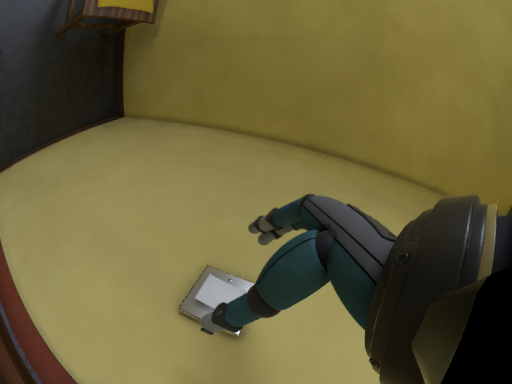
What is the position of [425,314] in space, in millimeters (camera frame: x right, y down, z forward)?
(32, 23, 23)

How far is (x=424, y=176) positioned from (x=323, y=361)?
0.90 meters

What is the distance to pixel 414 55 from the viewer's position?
47.5cm

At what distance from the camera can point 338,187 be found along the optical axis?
1.861ft

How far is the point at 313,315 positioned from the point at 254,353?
9.8 cm

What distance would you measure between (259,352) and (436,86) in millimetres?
1010

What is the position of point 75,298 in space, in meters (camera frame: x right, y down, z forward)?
(-0.265, 0.157, 0.177)

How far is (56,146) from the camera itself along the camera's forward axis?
2.009ft

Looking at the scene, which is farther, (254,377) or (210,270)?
(210,270)

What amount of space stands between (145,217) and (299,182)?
408 mm

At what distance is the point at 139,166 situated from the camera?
52.7 cm

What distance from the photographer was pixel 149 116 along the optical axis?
1015 millimetres

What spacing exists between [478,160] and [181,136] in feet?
4.67

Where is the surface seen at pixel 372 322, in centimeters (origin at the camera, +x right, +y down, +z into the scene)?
(3.0, 3.4, 3.8)

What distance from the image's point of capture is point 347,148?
77.1 cm

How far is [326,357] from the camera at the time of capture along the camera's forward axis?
0.586 ft

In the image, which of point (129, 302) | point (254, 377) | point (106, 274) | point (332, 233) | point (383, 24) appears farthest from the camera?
point (383, 24)

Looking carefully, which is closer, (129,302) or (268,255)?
(129,302)

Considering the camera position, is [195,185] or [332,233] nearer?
[332,233]

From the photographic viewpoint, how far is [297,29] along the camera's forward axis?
0.59 metres

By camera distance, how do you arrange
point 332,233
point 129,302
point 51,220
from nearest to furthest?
1. point 332,233
2. point 129,302
3. point 51,220

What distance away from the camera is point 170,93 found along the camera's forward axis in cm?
90.3

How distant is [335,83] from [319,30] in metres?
0.23
